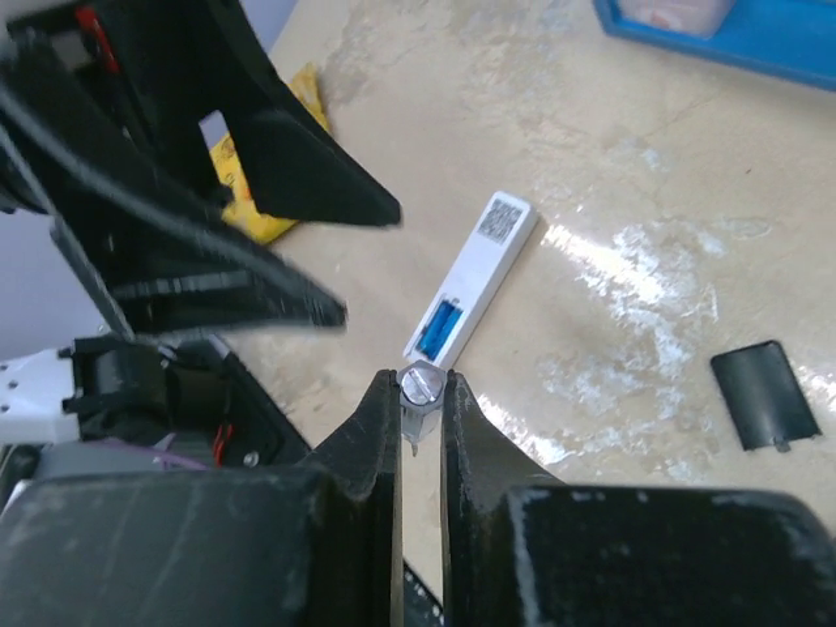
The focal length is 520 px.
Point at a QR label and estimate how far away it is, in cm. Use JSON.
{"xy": [498, 225], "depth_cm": 38.1}
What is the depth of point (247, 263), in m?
0.169
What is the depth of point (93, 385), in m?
0.399
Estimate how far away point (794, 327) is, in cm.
29.1
